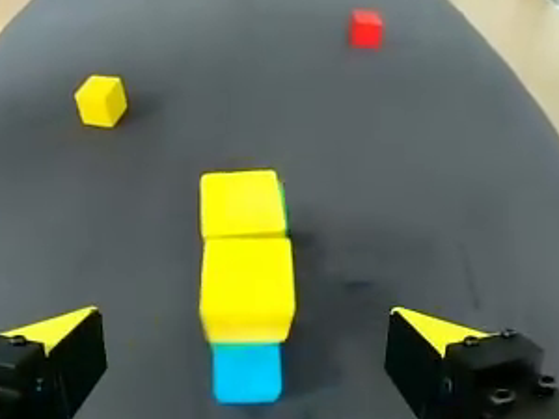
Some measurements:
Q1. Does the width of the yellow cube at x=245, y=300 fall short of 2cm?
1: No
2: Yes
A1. 1

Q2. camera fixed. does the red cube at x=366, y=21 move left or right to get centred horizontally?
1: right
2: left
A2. 2

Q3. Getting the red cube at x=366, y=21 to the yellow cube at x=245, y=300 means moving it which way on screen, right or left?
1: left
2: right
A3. 1

